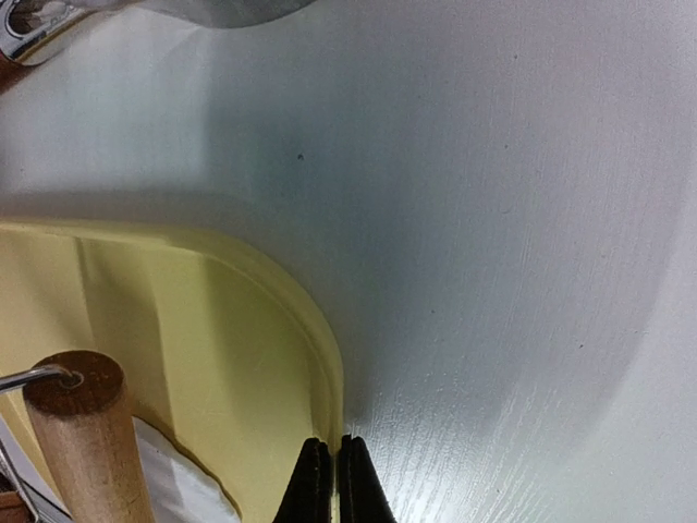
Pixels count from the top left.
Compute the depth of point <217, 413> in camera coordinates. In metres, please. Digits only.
0.108
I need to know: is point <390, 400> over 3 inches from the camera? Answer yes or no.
Yes
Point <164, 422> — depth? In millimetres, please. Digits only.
119
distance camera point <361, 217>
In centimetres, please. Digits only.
7.7
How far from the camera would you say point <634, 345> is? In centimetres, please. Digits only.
7.2
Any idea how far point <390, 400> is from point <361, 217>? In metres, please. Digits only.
0.048
